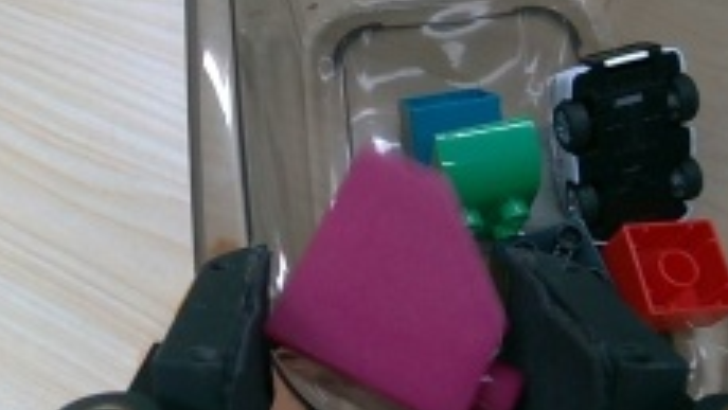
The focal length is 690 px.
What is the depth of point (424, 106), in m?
0.25
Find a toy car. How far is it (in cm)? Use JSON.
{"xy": [624, 135], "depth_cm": 22.2}
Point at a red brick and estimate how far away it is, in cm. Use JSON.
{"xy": [678, 271], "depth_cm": 22.2}
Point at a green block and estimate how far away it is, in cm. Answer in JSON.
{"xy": [491, 163], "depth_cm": 21.5}
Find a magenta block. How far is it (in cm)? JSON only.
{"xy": [389, 300], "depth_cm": 8.9}
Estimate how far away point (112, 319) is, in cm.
25.7
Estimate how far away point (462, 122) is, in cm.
24.0
